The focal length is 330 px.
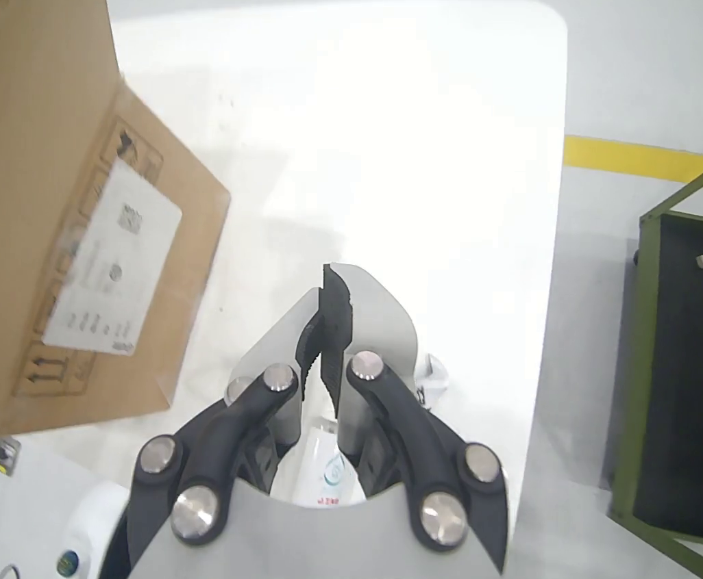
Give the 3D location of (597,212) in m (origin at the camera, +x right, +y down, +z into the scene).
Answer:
(0.707, -0.223, 0.950)

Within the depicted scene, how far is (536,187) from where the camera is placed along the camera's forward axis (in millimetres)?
320

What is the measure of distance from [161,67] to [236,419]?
585 mm

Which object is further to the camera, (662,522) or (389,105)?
(662,522)

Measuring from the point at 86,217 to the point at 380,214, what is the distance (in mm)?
246

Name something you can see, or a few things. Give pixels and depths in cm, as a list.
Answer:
- table [421, 146]: 34.9 cm

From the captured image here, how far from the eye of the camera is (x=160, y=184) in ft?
0.801

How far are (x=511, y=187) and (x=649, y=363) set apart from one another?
0.645 metres

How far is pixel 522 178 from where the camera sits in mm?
325

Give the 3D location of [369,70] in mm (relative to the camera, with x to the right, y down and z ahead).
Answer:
(21, -264, 385)

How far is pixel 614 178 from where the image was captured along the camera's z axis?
0.979m

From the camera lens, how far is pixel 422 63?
37.5cm

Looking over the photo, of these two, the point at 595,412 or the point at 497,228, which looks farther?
the point at 595,412

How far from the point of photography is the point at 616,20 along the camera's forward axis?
115.5cm

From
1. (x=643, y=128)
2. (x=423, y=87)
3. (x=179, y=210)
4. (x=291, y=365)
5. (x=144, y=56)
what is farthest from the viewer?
(x=643, y=128)

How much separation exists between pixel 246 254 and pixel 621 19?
1.709m

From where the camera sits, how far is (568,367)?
0.834 meters

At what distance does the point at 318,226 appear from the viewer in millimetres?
342
